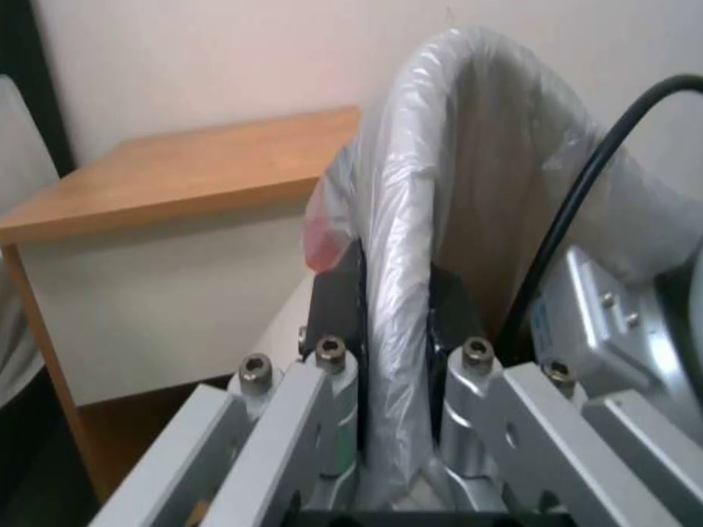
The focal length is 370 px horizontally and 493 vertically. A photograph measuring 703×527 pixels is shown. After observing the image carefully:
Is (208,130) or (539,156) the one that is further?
(208,130)

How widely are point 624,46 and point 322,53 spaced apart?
56.9 centimetres

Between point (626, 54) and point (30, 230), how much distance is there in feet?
3.041

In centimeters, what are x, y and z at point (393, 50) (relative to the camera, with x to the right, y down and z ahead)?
(7.3, -27.6, 64.0)

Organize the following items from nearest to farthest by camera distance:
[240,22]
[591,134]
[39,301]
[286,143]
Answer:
[591,134]
[39,301]
[286,143]
[240,22]

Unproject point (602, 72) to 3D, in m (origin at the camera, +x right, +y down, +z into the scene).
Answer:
(0.479, -0.274, 0.700)

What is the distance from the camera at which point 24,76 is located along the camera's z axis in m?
0.529

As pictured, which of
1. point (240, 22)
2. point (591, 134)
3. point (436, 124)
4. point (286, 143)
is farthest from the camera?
point (240, 22)

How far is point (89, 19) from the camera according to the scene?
0.563 m

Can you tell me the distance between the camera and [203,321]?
0.385 meters

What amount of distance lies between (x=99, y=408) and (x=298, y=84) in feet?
1.504

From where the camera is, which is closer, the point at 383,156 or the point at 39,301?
the point at 383,156

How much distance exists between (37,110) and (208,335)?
16.49 inches

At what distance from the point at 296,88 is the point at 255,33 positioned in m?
0.091

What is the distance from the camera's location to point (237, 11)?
591 mm

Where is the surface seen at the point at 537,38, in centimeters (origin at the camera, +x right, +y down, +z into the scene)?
(33.7, -30.6, 66.6)

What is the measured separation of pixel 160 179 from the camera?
39.2 cm

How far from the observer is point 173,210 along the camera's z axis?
329 mm

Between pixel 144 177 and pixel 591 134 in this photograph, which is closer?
pixel 591 134

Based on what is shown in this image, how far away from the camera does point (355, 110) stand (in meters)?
0.624

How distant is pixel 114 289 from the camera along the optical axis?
35.8cm

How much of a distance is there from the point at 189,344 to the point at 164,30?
411mm

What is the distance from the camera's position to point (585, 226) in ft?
0.546
